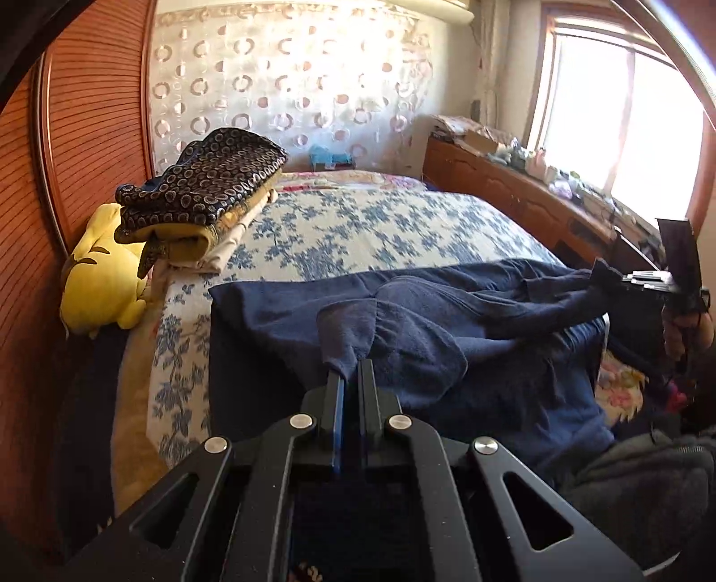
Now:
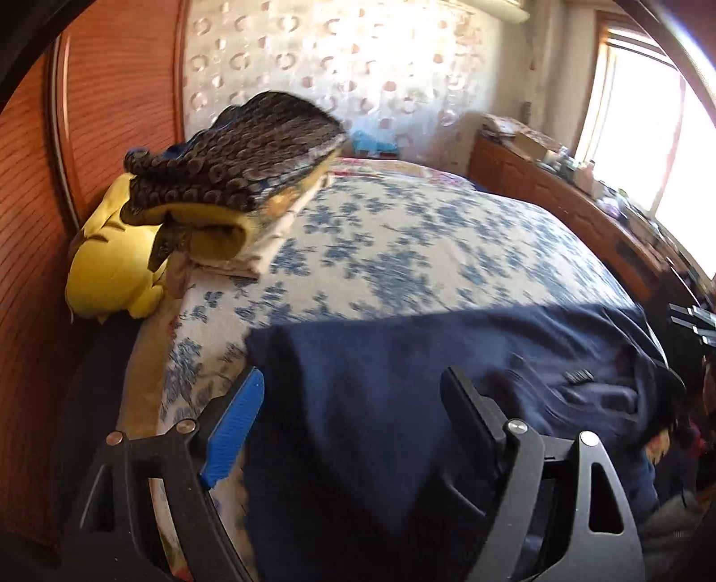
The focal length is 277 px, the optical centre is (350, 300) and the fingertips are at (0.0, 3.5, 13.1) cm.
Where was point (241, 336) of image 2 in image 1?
[208, 309]
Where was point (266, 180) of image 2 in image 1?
[219, 202]
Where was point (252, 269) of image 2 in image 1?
[214, 266]
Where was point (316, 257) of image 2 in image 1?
[260, 255]
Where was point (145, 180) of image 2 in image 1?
[133, 209]
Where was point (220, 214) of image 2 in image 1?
[189, 229]
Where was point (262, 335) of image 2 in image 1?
[220, 289]
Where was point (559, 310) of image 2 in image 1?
[459, 265]
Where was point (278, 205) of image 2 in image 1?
[229, 220]
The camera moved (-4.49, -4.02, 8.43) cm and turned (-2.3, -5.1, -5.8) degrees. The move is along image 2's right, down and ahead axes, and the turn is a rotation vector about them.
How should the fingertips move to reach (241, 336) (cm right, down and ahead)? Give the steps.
In image 1: (208, 309)
Lens distortion: small
Corrected for the turn = (208, 309) rotated by (2.3, 5.1, 5.8) degrees = (238, 285)
Parallax in y = 285 - 336 = -51 px
Pixels from centre = 285 - 300 = -15 px
Depth = (focal length * move down - pixels from centre * move ahead) / parallax = (277 * (-4.02) - (-15) * 8.43) / (-51) = (-1113.54 - (-126.45)) / (-51) = -987.09 / (-51) = 19.4 cm
Right of the camera ~ -8.1 cm
Down from the camera ~ 2.7 cm
Offset = (right, down, depth) - fingertips = (-8.1, 2.7, 19.4) - (0.0, 3.5, 13.1) = (-8.1, -0.8, 6.3) cm
Between the fingers? no
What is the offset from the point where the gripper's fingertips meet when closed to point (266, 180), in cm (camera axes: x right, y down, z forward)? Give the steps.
In image 1: (219, 202)
Lens distortion: too large to triangulate
Depth by eye ~ 19.1 cm
Right of the camera ~ -6.4 cm
Down from the camera ~ -9.2 cm
Offset = (right, down, depth) - fingertips = (-6.4, -9.2, 19.1) - (0.0, 3.5, 13.1) = (-6.4, -12.7, 6.0) cm
Between the fingers? no
